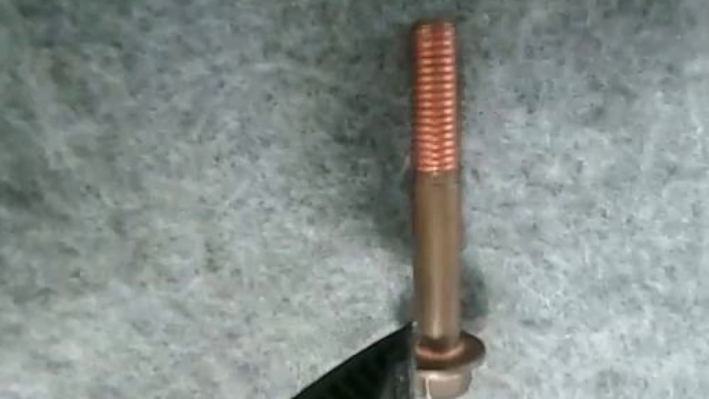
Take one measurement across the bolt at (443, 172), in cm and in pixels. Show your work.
Actual size ~ 7.3 cm
Endpoints: (437, 21), (452, 397)
Size in the image = sqrt((452 - 437)**2 + (397 - 21)**2) = 376 px
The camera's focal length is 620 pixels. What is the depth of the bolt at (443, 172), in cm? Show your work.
Distance = focal length * actual size / size in the image = 620 * 7.3 / 376 = 12.0 cm
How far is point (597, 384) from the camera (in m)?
0.151
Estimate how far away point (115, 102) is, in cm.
11.2
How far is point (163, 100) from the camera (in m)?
0.113
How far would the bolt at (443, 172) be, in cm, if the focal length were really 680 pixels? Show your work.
Distance = focal length * actual size / size in the image = 680 * 7.3 / 376 = 13.2 cm
